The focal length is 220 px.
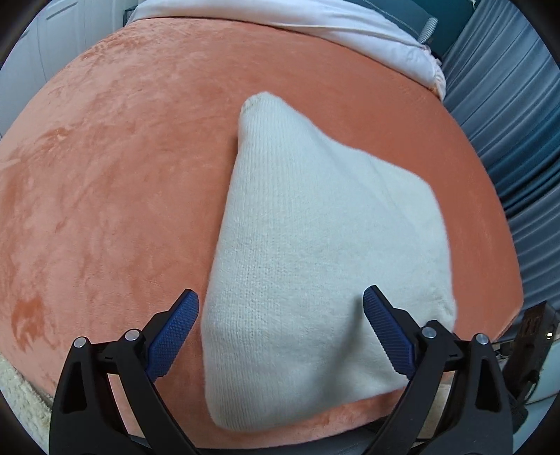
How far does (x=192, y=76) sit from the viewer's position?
27.5 cm

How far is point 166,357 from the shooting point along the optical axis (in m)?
0.069

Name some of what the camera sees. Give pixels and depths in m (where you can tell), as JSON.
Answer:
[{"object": "cream knitted garment", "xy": [301, 244], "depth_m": 0.123}, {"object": "white sheet", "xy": [315, 21]}, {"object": "orange plush bed cover", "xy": [123, 175], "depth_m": 0.175}]

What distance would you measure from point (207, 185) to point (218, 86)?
198 mm

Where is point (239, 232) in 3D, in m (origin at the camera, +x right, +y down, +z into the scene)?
(-0.024, 0.002, 0.125)

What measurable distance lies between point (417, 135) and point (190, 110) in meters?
0.508

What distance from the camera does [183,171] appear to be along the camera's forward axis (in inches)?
7.84

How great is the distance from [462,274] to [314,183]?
345 millimetres

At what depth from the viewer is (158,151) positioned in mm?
200

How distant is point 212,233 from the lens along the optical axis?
0.183m

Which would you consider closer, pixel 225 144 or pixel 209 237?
pixel 209 237

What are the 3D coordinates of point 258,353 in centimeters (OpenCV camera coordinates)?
(-1.1, 6.3, 9.5)

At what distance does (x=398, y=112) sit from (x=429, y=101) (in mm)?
614

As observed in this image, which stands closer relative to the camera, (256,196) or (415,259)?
(256,196)

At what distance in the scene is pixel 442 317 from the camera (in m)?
0.137

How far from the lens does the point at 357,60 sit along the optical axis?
1.967 feet

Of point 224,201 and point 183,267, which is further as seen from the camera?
point 224,201

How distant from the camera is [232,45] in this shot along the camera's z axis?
1.217 feet
